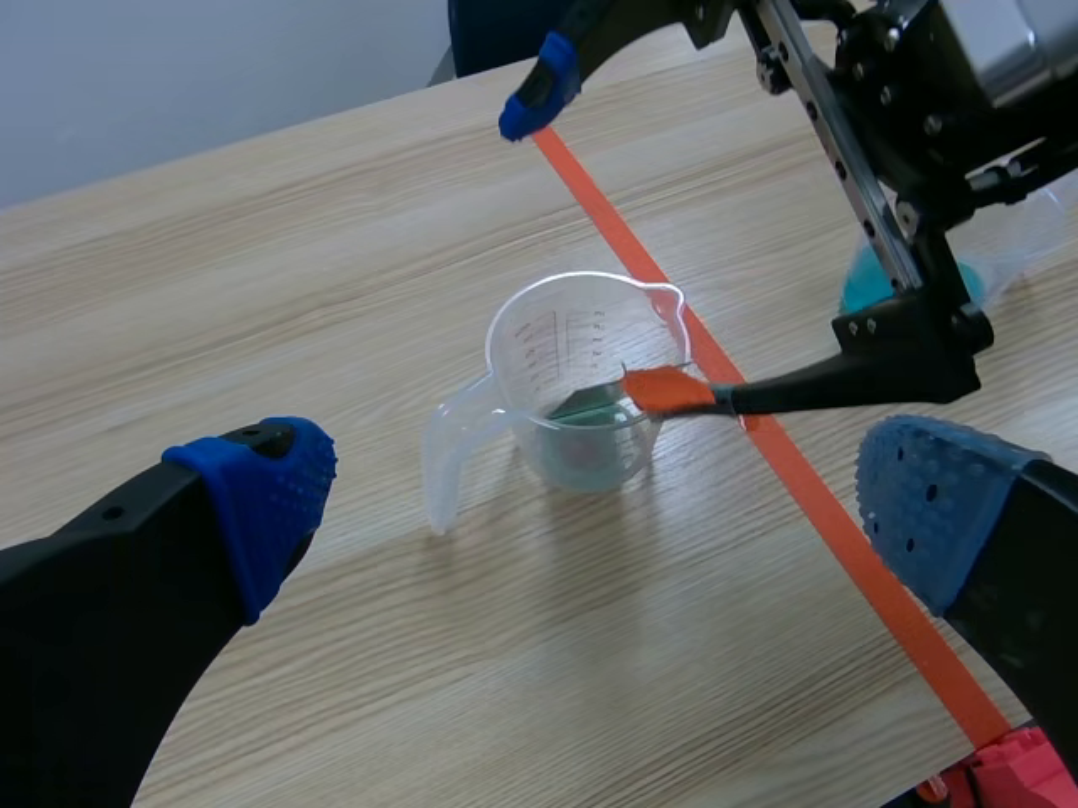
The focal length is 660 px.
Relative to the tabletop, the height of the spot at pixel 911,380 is 18.6 cm.
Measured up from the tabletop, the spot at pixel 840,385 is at 17.4 cm.
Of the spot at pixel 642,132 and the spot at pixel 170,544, the spot at pixel 170,544 is higher.
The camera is 32.6 cm above the tabletop.
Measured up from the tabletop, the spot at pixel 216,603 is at 23.9 cm.
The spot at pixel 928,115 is 22.8 cm above the tabletop.
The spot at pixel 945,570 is 23.6 cm above the tabletop.
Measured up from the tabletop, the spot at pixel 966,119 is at 23.2 cm.
